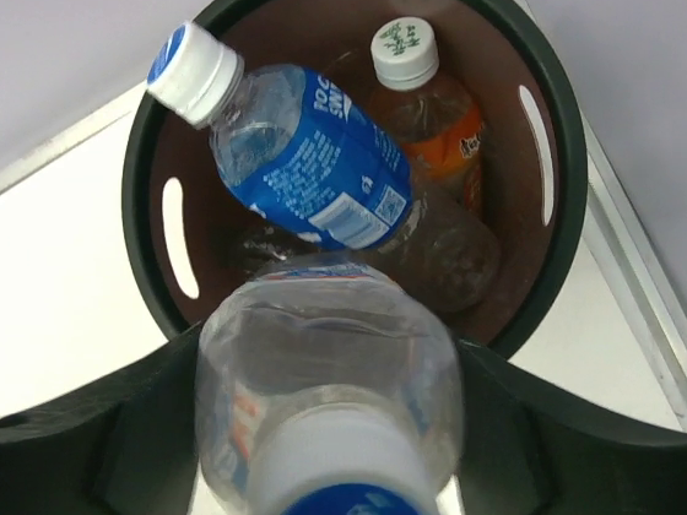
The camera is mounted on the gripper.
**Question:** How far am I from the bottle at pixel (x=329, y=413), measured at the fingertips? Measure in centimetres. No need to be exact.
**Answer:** 6 centimeters.

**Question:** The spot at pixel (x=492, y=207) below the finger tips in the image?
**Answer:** No.

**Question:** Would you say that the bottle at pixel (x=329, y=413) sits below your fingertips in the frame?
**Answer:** Yes.

